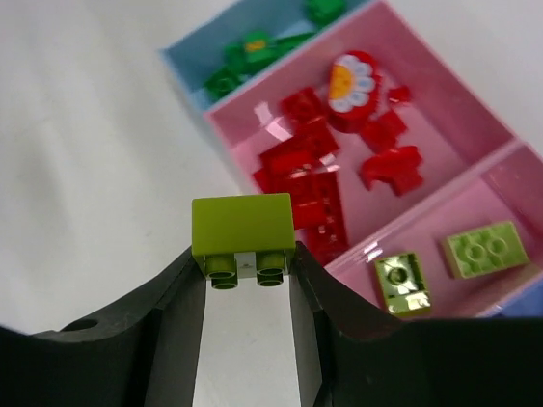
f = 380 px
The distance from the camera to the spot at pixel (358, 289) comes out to 310 mm.
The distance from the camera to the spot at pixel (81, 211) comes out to 370 mm.
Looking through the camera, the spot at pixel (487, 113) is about 260 mm away.
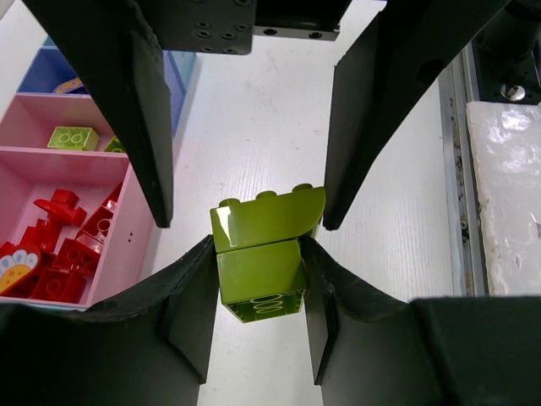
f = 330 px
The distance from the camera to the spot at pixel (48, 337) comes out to 42 mm.
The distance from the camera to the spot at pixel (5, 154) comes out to 345 mm.
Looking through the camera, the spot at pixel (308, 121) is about 426 mm away.
